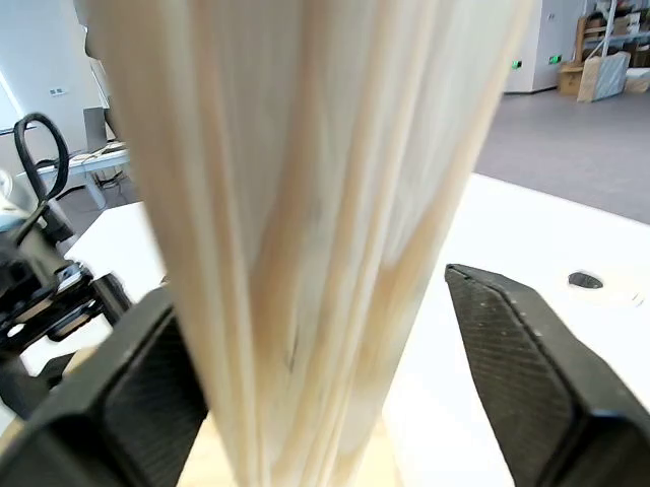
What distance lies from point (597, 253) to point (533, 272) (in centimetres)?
7.1

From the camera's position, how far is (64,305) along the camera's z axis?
205mm

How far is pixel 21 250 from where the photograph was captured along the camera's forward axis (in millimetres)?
198

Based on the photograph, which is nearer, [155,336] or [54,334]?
[155,336]

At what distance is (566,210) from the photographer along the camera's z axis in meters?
0.379

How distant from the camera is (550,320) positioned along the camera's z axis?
0.062m

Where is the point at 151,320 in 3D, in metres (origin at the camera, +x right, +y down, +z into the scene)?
(-0.037, 0.013, 0.062)

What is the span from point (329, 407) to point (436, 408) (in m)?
0.140

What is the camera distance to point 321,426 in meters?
0.086

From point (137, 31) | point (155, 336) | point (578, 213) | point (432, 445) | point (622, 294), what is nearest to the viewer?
point (137, 31)

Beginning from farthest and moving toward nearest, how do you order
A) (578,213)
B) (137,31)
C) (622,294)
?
(578,213)
(622,294)
(137,31)

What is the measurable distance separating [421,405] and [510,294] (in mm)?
157

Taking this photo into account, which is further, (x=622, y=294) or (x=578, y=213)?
(x=578, y=213)

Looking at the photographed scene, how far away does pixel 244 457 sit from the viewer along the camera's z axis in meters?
0.079

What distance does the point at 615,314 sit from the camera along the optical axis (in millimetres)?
235

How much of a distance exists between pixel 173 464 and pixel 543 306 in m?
0.084

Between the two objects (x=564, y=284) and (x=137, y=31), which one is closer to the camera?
(x=137, y=31)

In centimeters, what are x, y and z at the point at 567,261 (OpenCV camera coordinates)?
(22.0, 0.4, 29.8)

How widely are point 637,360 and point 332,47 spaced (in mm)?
270

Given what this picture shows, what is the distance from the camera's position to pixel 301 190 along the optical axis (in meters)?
0.051

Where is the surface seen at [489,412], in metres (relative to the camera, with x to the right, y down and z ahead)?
(0.037, 0.039, 0.077)

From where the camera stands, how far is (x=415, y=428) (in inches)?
7.37

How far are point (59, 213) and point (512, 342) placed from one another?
30.3 centimetres
